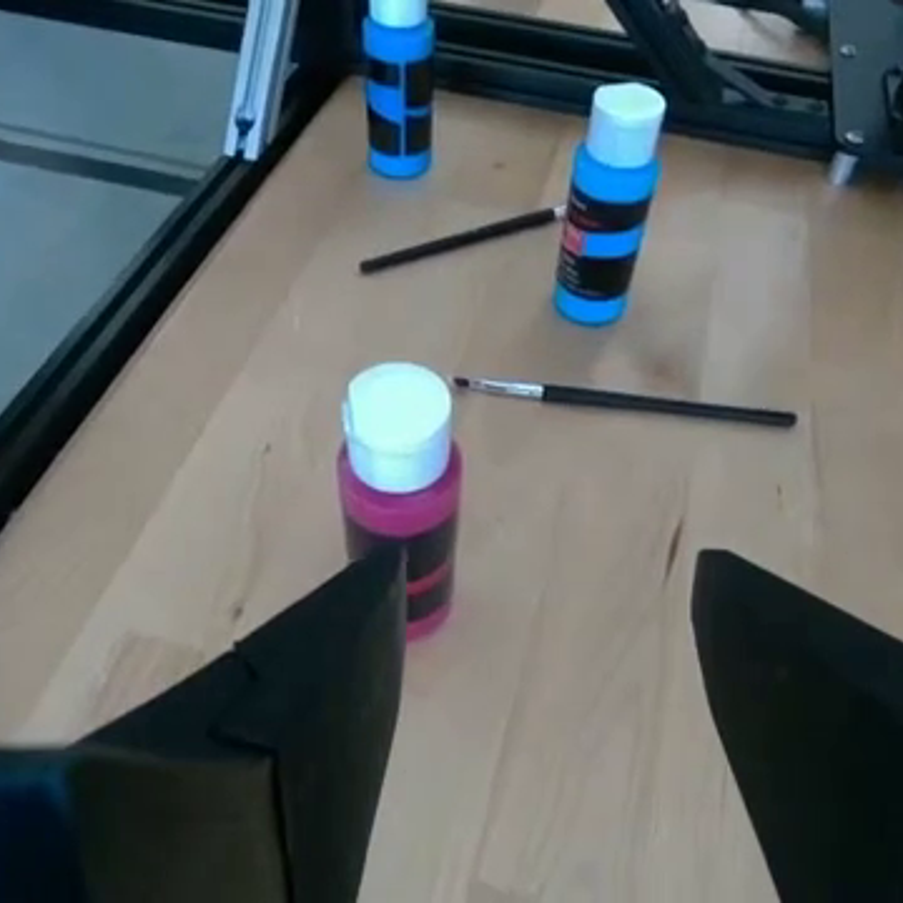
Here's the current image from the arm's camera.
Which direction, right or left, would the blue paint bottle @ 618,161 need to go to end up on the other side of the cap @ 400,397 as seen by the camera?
left
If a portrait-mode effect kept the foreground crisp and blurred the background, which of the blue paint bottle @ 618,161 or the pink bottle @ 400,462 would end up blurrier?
the blue paint bottle
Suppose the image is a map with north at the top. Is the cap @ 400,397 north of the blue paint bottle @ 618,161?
no
